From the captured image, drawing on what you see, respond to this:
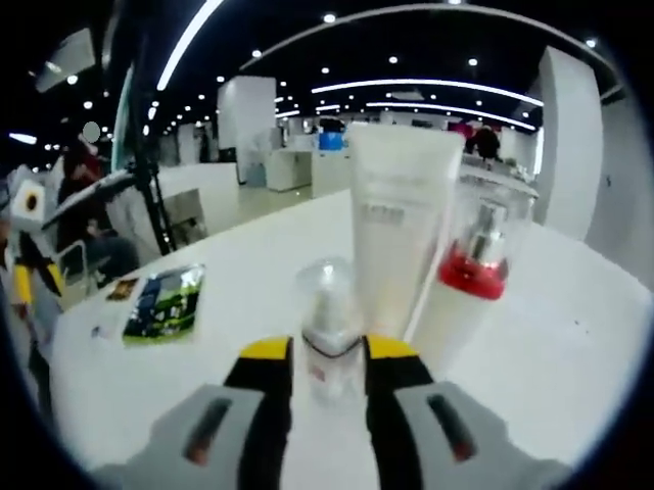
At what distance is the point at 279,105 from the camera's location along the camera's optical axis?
4.540 m

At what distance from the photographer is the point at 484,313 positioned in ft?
0.262

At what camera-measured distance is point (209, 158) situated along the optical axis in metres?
4.227

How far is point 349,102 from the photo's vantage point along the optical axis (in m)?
4.671

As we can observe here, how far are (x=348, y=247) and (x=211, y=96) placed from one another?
5602mm

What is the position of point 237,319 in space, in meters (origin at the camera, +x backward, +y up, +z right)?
(-0.216, -0.087, -0.102)

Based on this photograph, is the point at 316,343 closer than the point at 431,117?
Yes

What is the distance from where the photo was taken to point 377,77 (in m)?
3.707

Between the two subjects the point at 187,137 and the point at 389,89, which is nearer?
the point at 187,137

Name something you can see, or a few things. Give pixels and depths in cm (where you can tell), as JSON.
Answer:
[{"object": "round white desk", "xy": [552, 347]}, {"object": "small clear plastic pump bottle", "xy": [329, 332]}, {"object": "tall frosted white squeeze tube", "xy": [399, 219], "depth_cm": 10.1}]

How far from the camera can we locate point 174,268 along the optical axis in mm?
295

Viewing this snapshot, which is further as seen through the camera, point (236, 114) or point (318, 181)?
point (236, 114)

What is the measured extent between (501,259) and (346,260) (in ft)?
0.833

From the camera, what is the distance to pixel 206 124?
153.09 inches

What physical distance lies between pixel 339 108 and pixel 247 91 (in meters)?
2.494

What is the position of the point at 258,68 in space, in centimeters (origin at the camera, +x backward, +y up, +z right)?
(-313.8, 357.1, -143.6)

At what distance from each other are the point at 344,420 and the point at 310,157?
3792 millimetres

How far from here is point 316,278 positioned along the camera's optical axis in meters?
0.287
